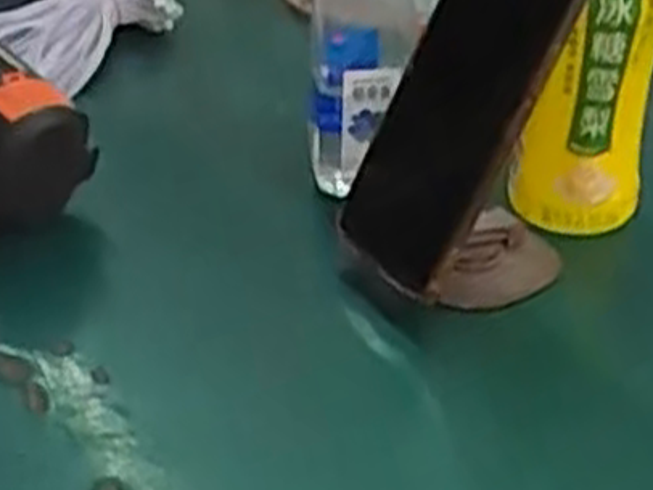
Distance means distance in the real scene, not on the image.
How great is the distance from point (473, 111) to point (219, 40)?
342mm

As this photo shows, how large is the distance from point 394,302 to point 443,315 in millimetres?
24

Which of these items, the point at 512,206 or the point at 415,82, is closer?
the point at 415,82

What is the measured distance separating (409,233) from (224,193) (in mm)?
113

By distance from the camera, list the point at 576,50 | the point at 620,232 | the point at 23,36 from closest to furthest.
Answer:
the point at 576,50 < the point at 620,232 < the point at 23,36

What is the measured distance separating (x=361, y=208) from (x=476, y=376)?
0.322 feet

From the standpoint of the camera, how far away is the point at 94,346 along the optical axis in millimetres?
550

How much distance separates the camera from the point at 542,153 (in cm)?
58.1

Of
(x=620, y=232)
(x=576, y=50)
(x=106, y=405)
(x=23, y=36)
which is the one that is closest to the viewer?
(x=106, y=405)

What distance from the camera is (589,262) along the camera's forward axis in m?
0.585

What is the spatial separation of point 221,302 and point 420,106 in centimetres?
14.1

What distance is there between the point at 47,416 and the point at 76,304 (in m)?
0.087

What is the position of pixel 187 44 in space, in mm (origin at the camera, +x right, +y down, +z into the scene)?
(-99, -144, 839)

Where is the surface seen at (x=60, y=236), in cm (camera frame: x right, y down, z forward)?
(-14.1, -0.4, 62.3)

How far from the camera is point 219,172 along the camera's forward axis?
0.663 m

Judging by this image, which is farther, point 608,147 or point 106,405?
point 608,147

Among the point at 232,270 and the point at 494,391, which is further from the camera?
the point at 232,270

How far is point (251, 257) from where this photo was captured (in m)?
0.613

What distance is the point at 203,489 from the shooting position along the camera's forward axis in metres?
0.548

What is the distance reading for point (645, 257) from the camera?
58.4 centimetres

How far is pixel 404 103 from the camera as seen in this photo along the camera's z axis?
0.545 metres

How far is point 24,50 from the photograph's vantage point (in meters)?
0.731

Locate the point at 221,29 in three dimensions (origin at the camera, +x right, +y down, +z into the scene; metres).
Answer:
(-0.076, -0.156, 0.852)
